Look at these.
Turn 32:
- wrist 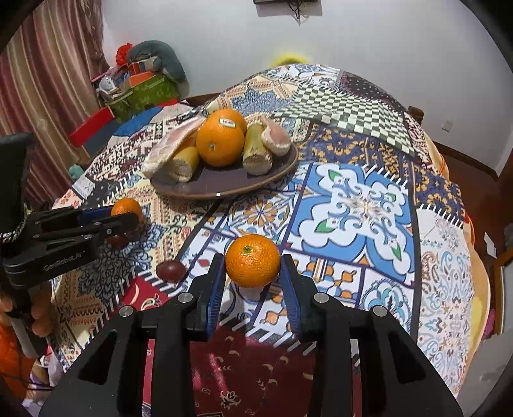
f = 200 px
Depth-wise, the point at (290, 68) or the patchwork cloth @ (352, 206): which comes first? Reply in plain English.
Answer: Of the point at (290, 68) and the patchwork cloth @ (352, 206), the camera is closer to the patchwork cloth @ (352, 206).
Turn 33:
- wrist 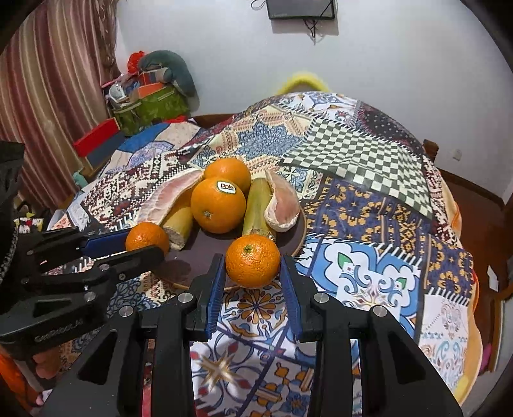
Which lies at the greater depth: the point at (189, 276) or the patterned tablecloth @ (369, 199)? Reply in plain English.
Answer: In this photo, of the point at (189, 276) and the patterned tablecloth @ (369, 199), the more distant one is the patterned tablecloth @ (369, 199).
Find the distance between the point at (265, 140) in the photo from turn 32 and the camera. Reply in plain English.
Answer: As far as I can tell, the point at (265, 140) in the photo from turn 32 is 200 mm from the camera.
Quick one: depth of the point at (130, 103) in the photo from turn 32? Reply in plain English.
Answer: The z-distance from the camera to the point at (130, 103) in the photo from turn 32 is 1165 mm.
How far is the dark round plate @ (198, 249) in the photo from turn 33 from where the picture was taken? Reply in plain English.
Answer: The image puts the dark round plate @ (198, 249) in the photo from turn 33 at a depth of 212 mm.
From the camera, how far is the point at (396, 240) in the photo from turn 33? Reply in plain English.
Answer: The distance between the camera and the point at (396, 240) in the photo from turn 33 comes out to 178 mm.
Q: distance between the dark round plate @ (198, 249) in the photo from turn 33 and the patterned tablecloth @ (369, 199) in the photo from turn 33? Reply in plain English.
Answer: Straight-line distance, the dark round plate @ (198, 249) in the photo from turn 33 to the patterned tablecloth @ (369, 199) in the photo from turn 33: 237 mm.
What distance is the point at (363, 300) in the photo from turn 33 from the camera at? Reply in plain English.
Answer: The range from the camera to the point at (363, 300) in the photo from turn 33 is 143 mm.
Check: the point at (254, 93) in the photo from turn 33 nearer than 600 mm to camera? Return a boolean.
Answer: false
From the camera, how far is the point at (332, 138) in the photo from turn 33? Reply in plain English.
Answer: Measured from the camera, the point at (332, 138) in the photo from turn 33 is 367 mm away.
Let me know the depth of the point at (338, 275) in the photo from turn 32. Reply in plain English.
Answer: The point at (338, 275) in the photo from turn 32 appears at a camera distance of 131 mm.
